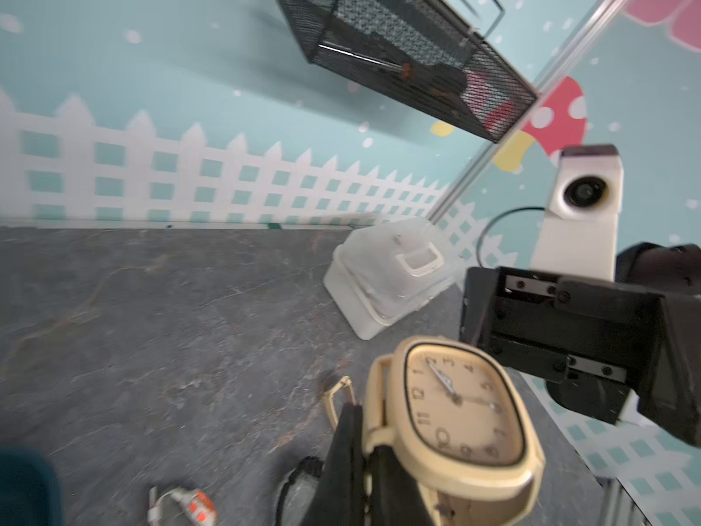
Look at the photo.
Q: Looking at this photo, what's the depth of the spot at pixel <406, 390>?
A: 0.077 metres.
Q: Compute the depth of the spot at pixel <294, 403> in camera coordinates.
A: 0.399 metres.
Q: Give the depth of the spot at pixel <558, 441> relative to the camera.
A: 0.613 metres.
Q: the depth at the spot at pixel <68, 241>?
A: 0.388 metres.
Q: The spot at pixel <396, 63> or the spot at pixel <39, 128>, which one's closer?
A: The spot at pixel <396, 63>.
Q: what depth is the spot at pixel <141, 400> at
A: 0.326 metres.
